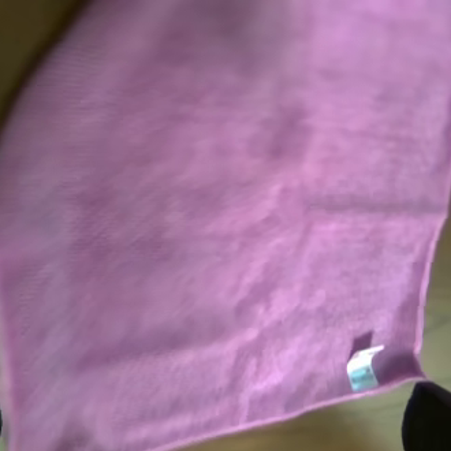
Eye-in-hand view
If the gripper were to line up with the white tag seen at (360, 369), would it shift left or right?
Right, I think.
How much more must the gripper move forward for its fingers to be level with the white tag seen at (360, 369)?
Approximately 0.182 m.
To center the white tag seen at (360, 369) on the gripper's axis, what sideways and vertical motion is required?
Shift 0.120 m right and 0.152 m down.
